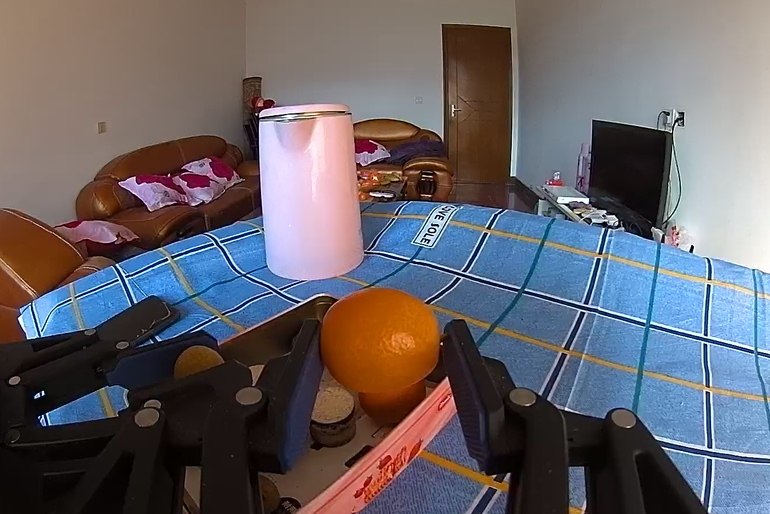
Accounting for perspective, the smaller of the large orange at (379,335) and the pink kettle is the large orange.
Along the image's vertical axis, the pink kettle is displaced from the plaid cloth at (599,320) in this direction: up.
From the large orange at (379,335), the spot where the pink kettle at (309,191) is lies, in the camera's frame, 8.6 cm left, 8.4 cm up and 30.8 cm forward.
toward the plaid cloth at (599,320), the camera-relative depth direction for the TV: closer
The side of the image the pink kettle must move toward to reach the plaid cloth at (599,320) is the right.
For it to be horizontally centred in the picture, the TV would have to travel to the left.
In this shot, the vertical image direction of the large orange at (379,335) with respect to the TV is down.
